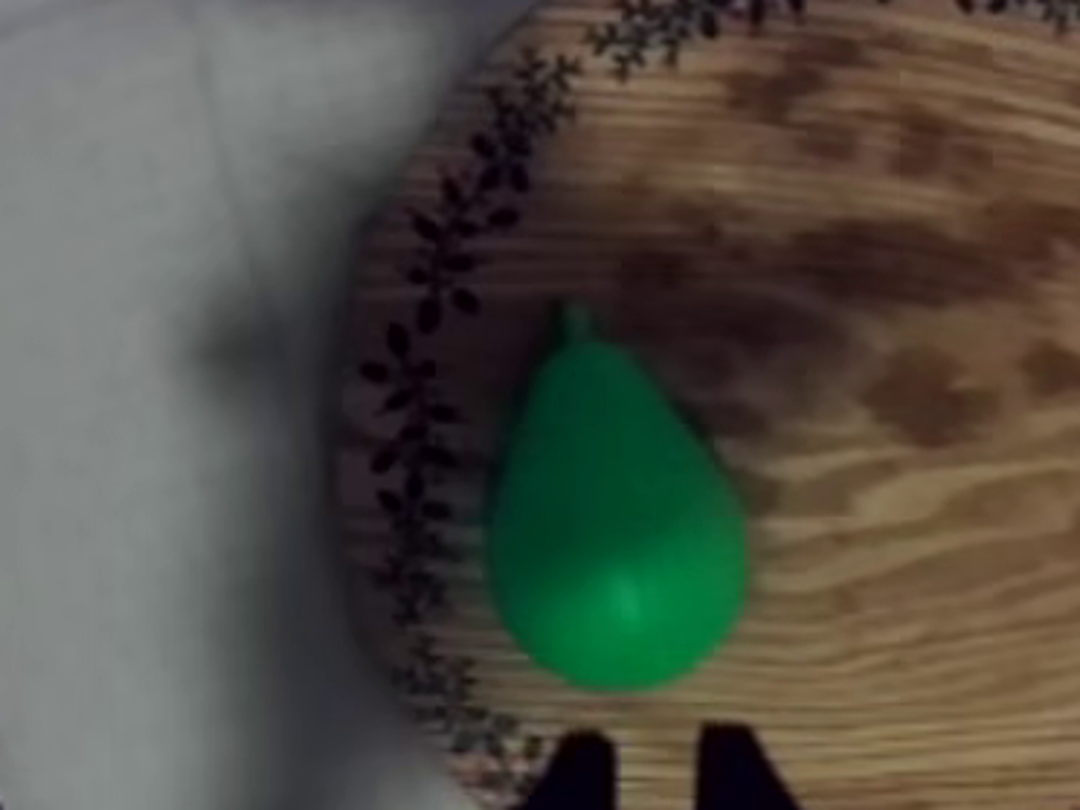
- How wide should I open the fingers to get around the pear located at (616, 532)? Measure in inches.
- 2.3in.
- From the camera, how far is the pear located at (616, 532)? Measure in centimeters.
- 23.9cm.
